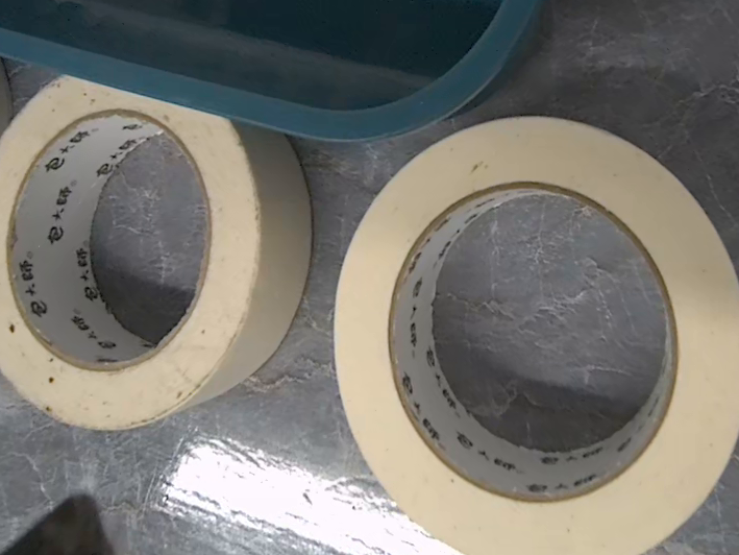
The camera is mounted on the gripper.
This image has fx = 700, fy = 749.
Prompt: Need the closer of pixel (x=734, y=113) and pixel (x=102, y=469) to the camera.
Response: pixel (x=734, y=113)

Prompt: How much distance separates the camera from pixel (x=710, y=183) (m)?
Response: 0.207 m

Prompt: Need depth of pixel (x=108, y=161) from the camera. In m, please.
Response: 0.284 m

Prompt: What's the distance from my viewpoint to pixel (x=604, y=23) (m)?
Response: 0.215 m

